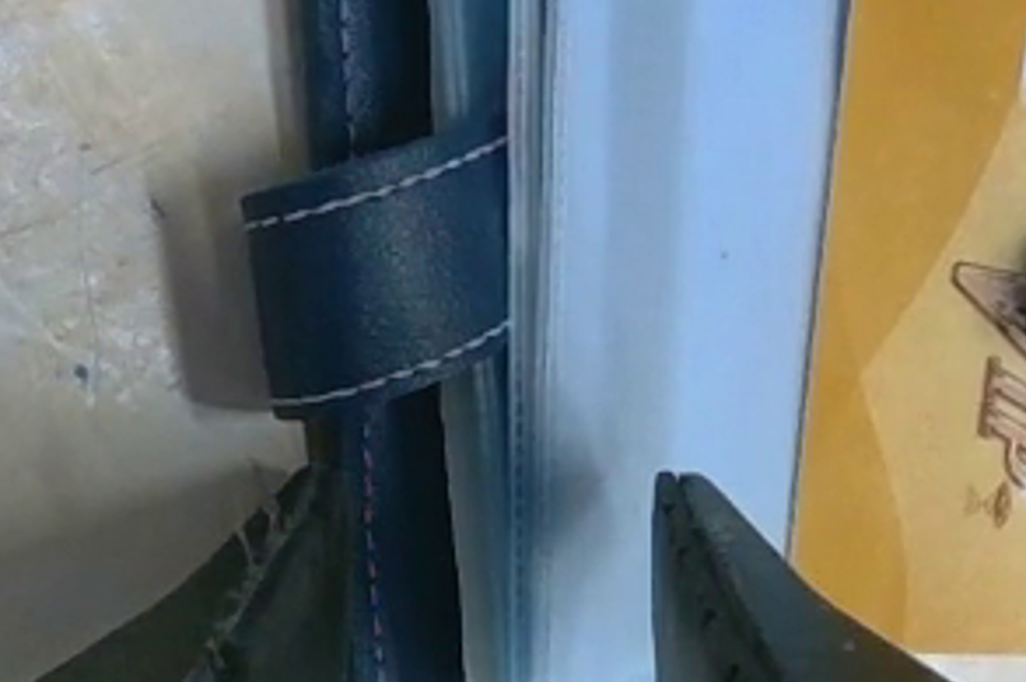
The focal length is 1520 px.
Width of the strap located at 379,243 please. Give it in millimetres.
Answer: 24 millimetres.
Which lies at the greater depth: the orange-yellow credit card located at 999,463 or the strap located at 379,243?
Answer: The orange-yellow credit card.
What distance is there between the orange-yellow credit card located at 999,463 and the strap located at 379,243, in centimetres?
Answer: 9.3 centimetres.
